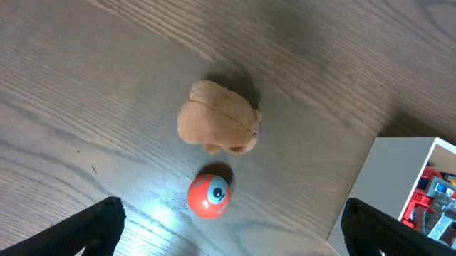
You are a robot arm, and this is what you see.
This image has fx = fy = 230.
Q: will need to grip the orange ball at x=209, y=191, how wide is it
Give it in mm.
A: 56 millimeters.
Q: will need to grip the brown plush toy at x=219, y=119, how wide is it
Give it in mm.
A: 101 millimeters.
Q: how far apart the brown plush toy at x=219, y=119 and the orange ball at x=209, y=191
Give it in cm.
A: 9.5 centimeters.
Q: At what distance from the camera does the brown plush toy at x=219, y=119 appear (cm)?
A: 26.3 centimeters.
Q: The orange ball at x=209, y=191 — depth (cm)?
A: 29.2 centimeters.
